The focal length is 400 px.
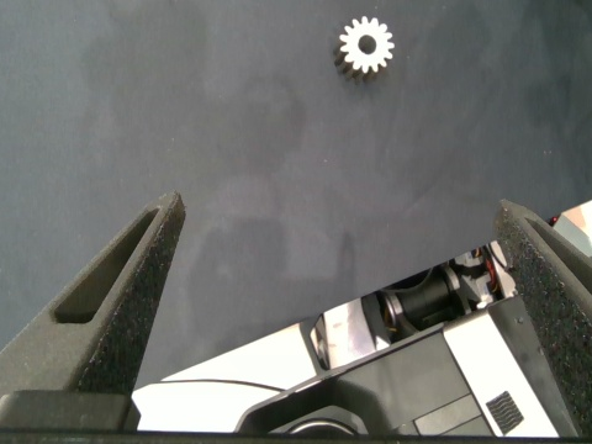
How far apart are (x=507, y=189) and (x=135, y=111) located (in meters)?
0.319

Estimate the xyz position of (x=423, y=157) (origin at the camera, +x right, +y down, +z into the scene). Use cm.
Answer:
(10.9, -5.5, 33.9)

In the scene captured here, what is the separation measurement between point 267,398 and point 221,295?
117 millimetres

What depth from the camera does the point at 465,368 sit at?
37.2 cm

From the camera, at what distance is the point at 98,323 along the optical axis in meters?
0.076

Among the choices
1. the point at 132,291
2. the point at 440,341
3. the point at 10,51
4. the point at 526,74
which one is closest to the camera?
the point at 132,291

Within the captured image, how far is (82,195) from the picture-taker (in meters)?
0.304

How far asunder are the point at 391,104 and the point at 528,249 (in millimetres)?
255

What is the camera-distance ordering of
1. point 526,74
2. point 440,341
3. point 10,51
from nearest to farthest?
point 10,51 → point 526,74 → point 440,341

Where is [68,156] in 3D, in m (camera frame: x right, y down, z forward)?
(-0.170, -0.049, 0.302)

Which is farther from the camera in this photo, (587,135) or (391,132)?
(587,135)

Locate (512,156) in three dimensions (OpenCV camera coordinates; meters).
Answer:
(0.193, -0.059, 0.350)

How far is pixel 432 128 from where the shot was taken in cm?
33.9

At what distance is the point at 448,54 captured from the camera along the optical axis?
1.112 ft

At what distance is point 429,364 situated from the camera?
0.376 m

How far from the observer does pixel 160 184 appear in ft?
1.023

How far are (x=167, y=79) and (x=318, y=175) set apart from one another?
139 millimetres

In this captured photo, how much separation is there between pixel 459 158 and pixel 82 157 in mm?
306

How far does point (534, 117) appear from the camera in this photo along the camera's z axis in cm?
35.2

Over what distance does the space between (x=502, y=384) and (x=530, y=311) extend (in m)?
0.319

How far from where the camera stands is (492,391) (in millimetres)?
363

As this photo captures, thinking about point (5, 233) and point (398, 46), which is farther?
point (398, 46)

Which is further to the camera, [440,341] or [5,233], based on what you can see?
[440,341]
